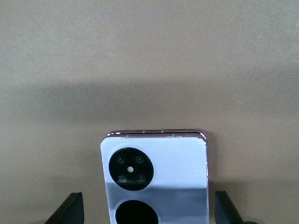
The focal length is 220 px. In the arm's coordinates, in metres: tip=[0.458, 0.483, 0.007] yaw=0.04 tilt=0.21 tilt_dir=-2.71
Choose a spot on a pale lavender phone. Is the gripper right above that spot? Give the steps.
Pale lavender phone: pixel (168, 172)
Spot straight below the gripper: (149, 196)
Gap right in the picture: about 0.017 m
Gap up in the picture: about 0.025 m
Picture right, in the arm's axes = (cos(yaw), sin(yaw)) = (cos(0.04), sin(0.04)) = (0.999, 0.040)
Picture up, in the arm's axes = (-sin(yaw), cos(yaw)) = (-0.040, 0.999)
Move = gap right * picture right + gap up * picture up = 0.017 * (0.999, 0.040) + 0.025 * (-0.040, 0.999) = (0.016, 0.026) m
Goal = tip + move = (0.458, 0.483) + (0.016, 0.026) = (0.474, 0.509) m
Distance to move = sqrt(0.016^2 + 0.026^2) = 0.031 m
Lined up (within 0.02 m)? 0.031 >= 0.02, so no
